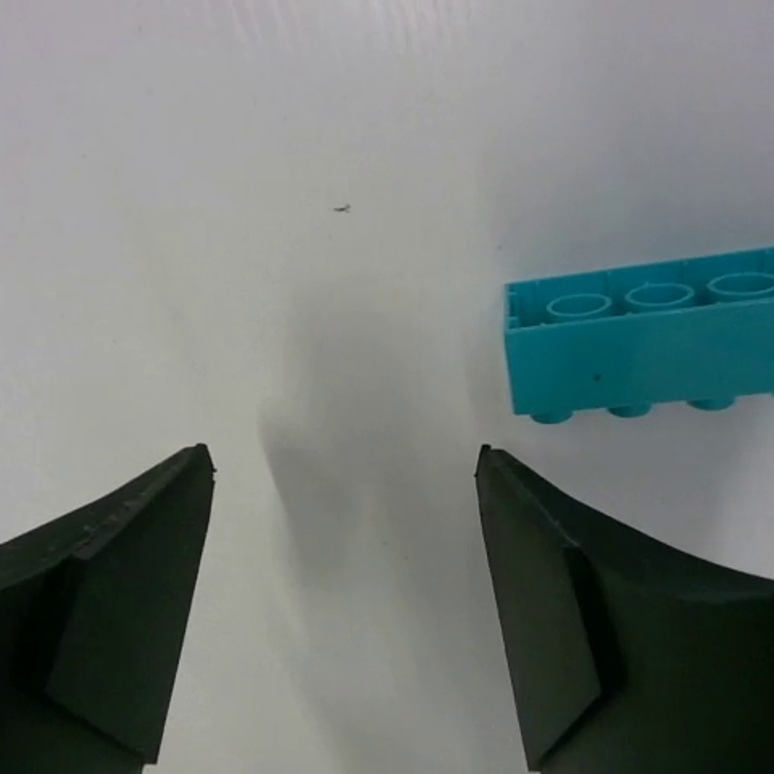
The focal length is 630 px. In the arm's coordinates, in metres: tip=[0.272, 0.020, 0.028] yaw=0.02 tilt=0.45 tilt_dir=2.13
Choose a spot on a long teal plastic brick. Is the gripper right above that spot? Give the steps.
Long teal plastic brick: at (715, 329)
Spot straight below the gripper: (370, 410)
Error right in the picture ≈ 0.072 m
Error up in the picture ≈ 0.042 m
Picture right, in the arm's axes = (cos(yaw), sin(yaw)) = (cos(0.02), sin(0.02)) = (1.000, 0.020)
Picture up, in the arm's axes = (-sin(yaw), cos(yaw)) = (-0.020, 1.000)
Move = error right * picture right + error up * picture up = 0.072 * (1.000, 0.020) + 0.042 * (-0.020, 1.000) = (0.071, 0.043) m
New position = tip + move = (0.272, 0.020) + (0.071, 0.043) = (0.343, 0.063) m
Distance to move = sqrt(0.071^2 + 0.043^2) = 0.083 m
Lined up (within 0.02 m)? 0.083 >= 0.02, so no
